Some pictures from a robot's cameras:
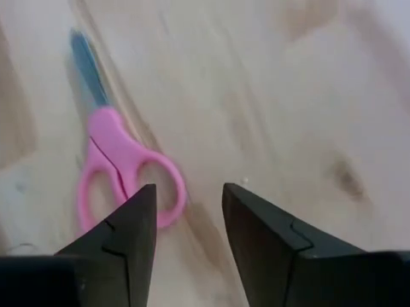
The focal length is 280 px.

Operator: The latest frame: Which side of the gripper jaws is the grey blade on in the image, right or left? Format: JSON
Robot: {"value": "left"}
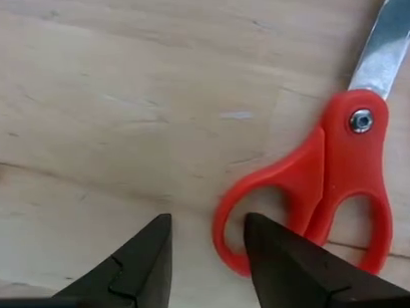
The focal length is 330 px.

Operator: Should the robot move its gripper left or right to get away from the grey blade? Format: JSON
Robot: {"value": "left"}
